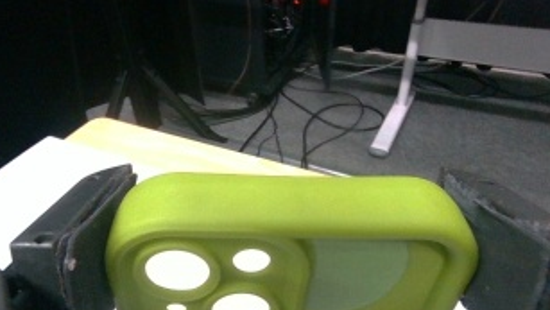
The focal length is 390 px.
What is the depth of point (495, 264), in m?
0.074
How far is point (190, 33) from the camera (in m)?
1.421
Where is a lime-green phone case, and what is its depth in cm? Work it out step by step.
Location: (289, 280)
Edges: (110, 278), (468, 278)
Size in pixels = 468 − 110 = 358 px
Physical size ≈ 7.2 cm
Distance = focal length × physical size ÷ size in pixels = 390 × 7.2 ÷ 358 = 7.8 cm
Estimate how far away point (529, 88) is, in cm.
176.3
